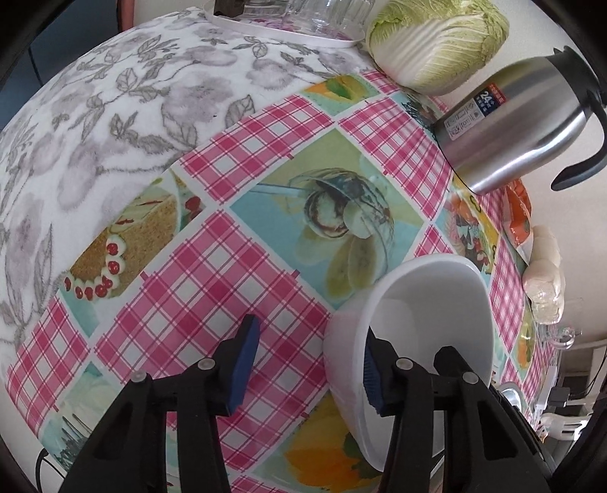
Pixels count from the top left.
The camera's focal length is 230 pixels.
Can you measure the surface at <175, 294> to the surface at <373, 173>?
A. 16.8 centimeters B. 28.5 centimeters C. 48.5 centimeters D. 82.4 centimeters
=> A
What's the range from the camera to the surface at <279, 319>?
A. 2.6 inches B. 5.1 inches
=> B
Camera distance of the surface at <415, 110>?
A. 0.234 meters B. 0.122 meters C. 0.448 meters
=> A
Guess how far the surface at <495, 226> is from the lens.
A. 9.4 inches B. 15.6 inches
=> A
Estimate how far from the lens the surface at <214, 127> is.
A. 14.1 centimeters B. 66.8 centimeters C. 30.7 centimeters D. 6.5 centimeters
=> A
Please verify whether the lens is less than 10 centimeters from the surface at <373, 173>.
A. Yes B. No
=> B
